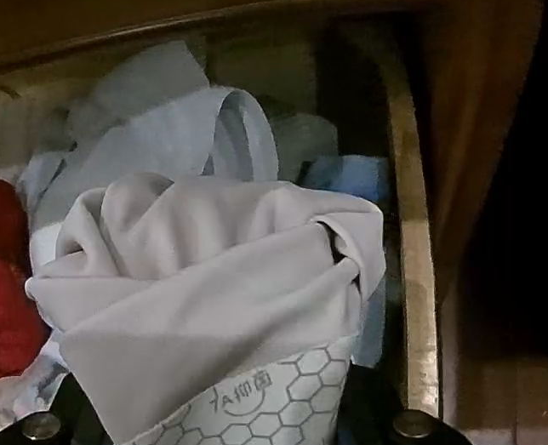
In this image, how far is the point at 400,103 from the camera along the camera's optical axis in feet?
0.66

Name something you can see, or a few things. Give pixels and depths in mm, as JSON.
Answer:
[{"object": "grey underwear", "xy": [220, 294], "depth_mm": 91}]

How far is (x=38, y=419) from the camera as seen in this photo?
0.08m

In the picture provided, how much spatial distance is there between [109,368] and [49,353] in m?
0.18

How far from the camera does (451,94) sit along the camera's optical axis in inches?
7.00

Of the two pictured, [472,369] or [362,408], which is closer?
[362,408]

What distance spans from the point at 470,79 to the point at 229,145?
3.39 inches

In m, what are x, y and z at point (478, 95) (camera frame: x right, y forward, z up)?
(0.072, 0.171, 0.043)

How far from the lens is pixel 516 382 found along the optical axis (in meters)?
0.44

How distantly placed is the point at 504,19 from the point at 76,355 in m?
0.14

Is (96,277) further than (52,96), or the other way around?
(52,96)

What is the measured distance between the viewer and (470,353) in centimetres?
45.8

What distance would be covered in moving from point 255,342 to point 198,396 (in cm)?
1.4

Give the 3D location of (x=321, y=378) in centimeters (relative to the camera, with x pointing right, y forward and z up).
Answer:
(0.9, 9.1, -2.8)

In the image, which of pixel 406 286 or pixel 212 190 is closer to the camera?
pixel 212 190

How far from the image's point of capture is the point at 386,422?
0.09 m

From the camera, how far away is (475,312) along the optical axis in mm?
470

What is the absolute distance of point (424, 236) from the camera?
0.18 m
